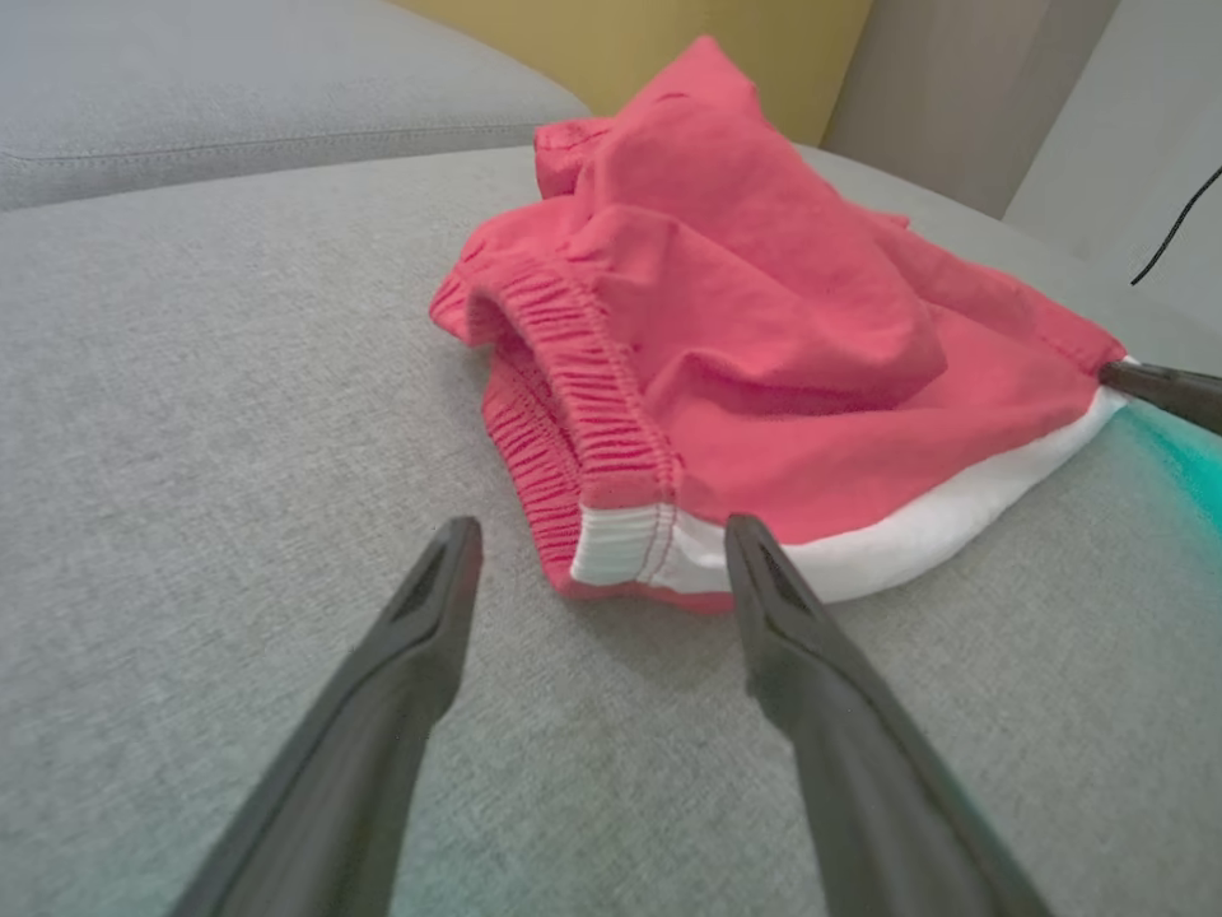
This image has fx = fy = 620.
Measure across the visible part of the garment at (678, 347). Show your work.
Real size ~ 15.9 cm
Opposite edges: (500, 215), (953, 550)
Apparent size = sqrt((953 - 500)**2 + (550 - 215)**2) = 563 px
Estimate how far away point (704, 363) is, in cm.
15.0
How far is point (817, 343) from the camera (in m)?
0.158
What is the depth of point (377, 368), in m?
0.180
